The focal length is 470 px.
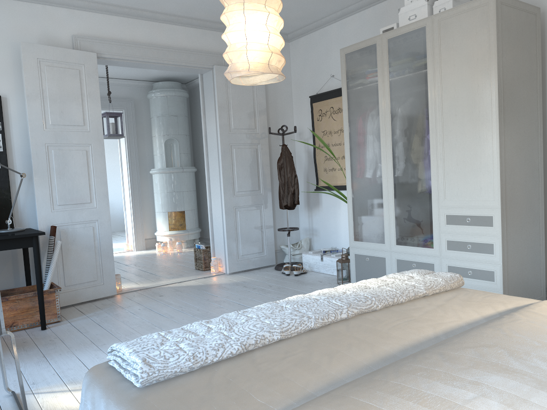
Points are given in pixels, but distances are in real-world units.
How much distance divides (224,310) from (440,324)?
2.59 m

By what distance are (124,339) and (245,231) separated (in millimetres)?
2409

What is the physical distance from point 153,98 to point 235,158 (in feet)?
9.85

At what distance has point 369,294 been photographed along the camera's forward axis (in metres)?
1.75

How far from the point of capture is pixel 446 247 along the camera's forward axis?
3529 millimetres

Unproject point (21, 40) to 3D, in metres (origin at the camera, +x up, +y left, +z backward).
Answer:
(1.53, 2.22, -4.18)

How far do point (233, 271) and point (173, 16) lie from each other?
2.81 metres

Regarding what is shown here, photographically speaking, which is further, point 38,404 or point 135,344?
point 38,404

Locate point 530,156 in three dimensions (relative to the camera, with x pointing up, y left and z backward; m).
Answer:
(0.41, -1.84, -3.40)

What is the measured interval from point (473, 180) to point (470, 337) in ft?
7.58

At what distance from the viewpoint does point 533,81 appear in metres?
3.40

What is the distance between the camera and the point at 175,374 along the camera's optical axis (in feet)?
4.12

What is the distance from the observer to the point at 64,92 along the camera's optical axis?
168 inches

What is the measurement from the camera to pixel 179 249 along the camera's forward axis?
7416 mm

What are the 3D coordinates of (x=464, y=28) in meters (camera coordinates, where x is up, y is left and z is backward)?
(1.28, -1.32, -3.26)

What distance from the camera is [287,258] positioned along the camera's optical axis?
5.83 meters

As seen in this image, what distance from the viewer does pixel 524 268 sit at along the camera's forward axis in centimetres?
338

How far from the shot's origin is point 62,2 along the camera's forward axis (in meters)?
4.31

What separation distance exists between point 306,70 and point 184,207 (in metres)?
3.20

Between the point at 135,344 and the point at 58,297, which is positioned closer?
the point at 135,344

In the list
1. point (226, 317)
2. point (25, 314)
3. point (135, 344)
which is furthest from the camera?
point (25, 314)

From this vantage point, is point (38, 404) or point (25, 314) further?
point (25, 314)

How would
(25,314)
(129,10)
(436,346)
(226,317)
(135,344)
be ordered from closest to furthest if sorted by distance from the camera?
1. (436,346)
2. (135,344)
3. (226,317)
4. (25,314)
5. (129,10)
